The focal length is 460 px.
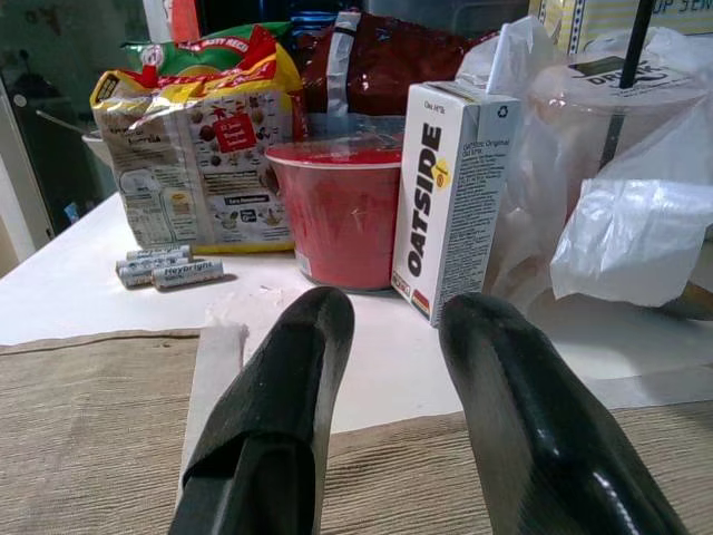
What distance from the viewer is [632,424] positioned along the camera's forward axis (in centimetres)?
17.9

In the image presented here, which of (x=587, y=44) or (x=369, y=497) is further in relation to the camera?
(x=587, y=44)

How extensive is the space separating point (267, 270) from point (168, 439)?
173mm

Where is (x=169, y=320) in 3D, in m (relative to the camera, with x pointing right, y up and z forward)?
(-0.116, -0.034, 0.273)

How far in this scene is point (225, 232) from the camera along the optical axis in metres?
0.359

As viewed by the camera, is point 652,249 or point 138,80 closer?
point 652,249

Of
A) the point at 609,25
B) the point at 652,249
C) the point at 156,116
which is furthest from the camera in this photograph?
the point at 156,116

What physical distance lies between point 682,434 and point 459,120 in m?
0.156

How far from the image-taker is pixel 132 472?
165 millimetres

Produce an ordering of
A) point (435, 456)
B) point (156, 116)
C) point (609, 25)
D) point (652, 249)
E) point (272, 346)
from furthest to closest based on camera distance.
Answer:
1. point (156, 116)
2. point (609, 25)
3. point (435, 456)
4. point (652, 249)
5. point (272, 346)

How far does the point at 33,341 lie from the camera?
24.9cm

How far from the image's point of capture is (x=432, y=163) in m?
0.222

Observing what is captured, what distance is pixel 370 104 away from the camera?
1.199 ft

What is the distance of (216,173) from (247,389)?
30.2 centimetres

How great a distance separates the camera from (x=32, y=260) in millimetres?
375

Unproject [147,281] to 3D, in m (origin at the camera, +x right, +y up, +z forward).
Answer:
(-0.152, -0.012, 0.321)

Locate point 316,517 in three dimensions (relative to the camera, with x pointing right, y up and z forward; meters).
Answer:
(-0.006, -0.039, 0.068)

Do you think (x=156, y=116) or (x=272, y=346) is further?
(x=156, y=116)

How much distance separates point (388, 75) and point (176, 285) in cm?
23.0

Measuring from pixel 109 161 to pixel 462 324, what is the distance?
347mm

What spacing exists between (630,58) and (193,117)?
27.4 centimetres

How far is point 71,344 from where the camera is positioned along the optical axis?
0.245m

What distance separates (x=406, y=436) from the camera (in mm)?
178
